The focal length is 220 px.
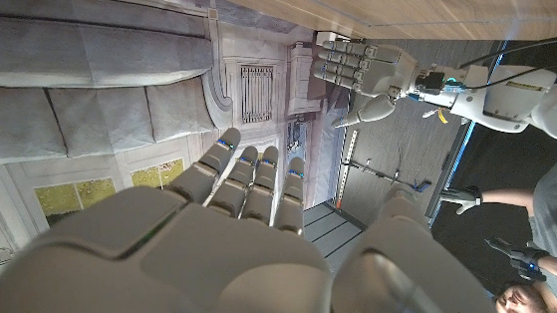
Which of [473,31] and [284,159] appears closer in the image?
[473,31]

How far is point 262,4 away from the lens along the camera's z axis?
66.3 cm

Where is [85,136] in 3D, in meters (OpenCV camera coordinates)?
(-0.466, -0.044, 0.555)

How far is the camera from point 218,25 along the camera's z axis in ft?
2.248

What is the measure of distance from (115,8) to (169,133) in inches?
11.42

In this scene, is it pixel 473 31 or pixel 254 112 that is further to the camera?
pixel 254 112

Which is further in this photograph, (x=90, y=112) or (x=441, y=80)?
(x=90, y=112)

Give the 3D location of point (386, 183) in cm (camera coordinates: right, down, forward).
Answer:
(102.3, 24.4, 204.8)

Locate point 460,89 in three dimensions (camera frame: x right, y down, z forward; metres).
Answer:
(0.313, -0.106, 0.372)

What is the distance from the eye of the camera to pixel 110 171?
59.6 centimetres

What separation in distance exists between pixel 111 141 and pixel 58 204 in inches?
7.76

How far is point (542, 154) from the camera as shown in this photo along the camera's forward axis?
1.328 meters

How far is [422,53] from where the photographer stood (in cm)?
156.2

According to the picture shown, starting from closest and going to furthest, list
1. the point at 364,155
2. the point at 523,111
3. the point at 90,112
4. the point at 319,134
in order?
the point at 523,111, the point at 90,112, the point at 319,134, the point at 364,155

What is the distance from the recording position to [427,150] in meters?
1.733

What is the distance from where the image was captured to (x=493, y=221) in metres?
1.611

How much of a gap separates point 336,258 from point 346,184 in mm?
746

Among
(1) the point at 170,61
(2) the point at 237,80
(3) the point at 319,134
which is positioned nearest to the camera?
(1) the point at 170,61

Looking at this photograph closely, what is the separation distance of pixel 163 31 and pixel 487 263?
2.522m

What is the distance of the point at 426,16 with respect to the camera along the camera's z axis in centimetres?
52.9

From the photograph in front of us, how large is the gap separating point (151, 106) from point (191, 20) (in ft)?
0.809

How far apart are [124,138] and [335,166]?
1.028 m

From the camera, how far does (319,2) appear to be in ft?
1.844
